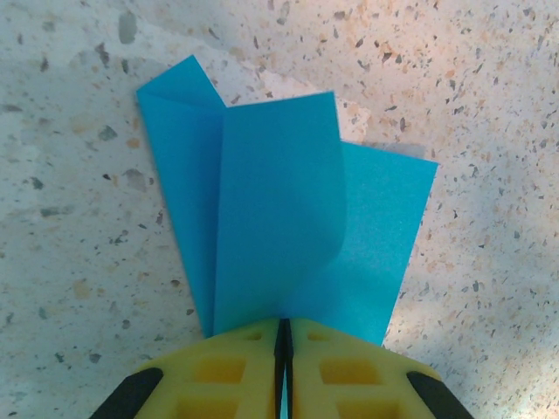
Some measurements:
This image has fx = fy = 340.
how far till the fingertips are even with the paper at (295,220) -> About 0.5 cm
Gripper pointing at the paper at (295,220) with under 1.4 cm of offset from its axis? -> Nope
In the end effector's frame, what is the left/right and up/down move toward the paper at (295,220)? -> Right 0.3 cm, up 3.3 cm
